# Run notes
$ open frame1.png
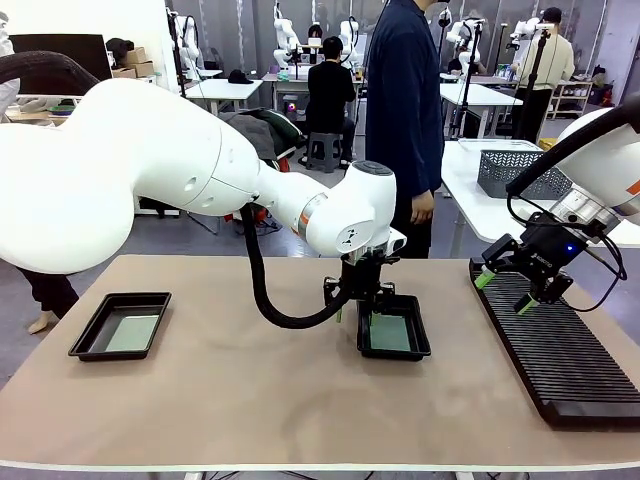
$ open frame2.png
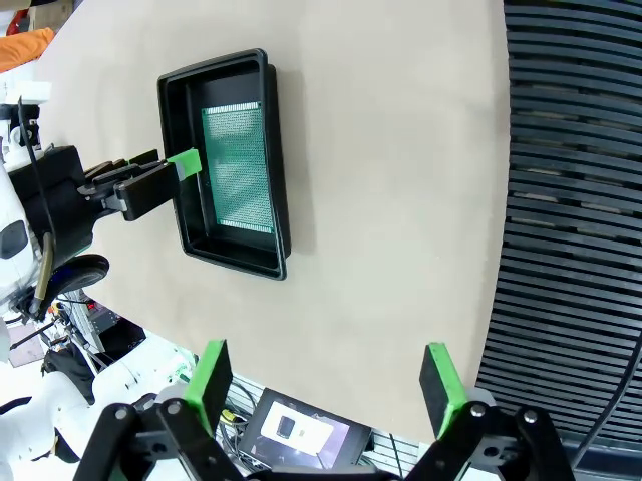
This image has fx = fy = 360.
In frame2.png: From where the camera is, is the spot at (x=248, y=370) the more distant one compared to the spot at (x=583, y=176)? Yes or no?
yes
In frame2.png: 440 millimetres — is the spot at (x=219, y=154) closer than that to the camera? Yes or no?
yes
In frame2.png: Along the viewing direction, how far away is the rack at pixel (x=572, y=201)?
~171 millimetres
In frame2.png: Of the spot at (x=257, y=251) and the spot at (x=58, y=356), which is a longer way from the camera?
the spot at (x=58, y=356)
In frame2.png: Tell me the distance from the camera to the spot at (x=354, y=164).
~261 millimetres
